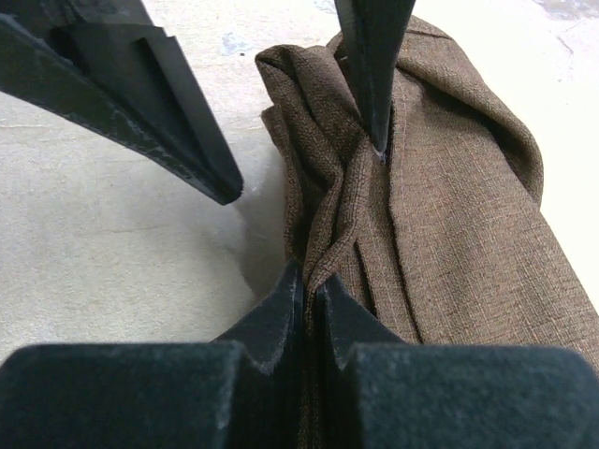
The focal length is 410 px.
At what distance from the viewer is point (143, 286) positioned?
0.476 feet

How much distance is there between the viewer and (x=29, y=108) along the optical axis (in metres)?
0.175

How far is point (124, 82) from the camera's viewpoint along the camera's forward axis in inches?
3.27

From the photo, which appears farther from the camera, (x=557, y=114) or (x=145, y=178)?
(x=557, y=114)

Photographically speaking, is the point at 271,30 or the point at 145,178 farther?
the point at 271,30

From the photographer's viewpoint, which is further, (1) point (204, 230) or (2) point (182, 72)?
(1) point (204, 230)

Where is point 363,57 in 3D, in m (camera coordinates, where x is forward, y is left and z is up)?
(0.085, -0.014, 0.035)

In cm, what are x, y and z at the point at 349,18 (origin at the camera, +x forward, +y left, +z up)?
(8.0, -1.0, 4.0)

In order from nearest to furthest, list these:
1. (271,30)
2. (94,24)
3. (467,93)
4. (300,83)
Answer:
1. (94,24)
2. (300,83)
3. (467,93)
4. (271,30)

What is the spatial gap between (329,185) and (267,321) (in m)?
0.054

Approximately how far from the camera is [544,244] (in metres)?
0.148

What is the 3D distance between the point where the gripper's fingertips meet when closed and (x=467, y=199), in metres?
0.066

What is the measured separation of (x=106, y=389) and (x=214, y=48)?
207 millimetres

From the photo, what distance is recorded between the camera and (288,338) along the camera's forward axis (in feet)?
0.271

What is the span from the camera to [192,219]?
16.1 centimetres

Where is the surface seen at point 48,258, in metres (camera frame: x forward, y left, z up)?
(0.146, 0.088, -0.012)

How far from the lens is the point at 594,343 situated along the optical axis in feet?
0.436

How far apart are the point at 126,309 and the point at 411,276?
10.0 centimetres

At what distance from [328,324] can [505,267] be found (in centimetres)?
8.9

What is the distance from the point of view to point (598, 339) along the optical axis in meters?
0.134

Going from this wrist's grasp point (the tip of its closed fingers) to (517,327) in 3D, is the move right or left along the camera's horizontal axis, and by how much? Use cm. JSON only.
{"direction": "right", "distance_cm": 7.1}

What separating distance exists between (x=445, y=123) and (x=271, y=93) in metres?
0.075

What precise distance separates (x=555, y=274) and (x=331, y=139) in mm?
95

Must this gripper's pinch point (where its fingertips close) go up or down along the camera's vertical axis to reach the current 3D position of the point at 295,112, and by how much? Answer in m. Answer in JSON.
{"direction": "up", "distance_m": 0.055}

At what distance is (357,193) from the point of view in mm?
121

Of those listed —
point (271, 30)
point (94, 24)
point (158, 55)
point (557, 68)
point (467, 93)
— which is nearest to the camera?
point (94, 24)

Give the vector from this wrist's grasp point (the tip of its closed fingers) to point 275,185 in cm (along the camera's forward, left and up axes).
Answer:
(2.5, 1.6, 3.4)
